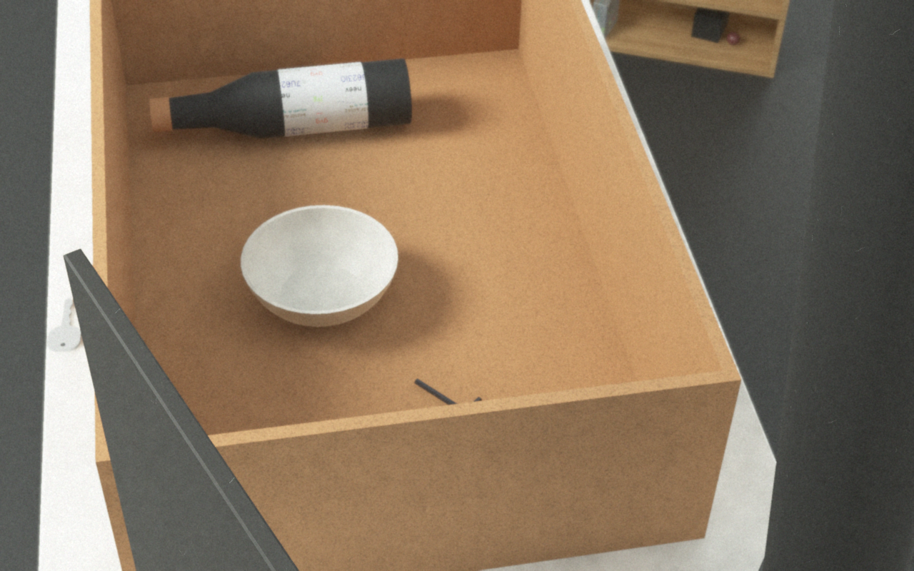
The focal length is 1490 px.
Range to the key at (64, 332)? About 1.2m.
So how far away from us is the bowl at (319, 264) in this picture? The bowl at (319, 264) sits about 1.2m away.
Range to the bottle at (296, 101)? 1.3m from the camera.
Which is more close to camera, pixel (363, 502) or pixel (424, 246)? Pixel (363, 502) is nearer the lens.
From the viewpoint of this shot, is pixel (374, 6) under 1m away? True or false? false
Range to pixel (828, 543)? 0.7m from the camera.
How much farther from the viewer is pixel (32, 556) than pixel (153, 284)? Around 0.8m, I think.
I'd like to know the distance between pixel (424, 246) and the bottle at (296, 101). Around 0.2m.
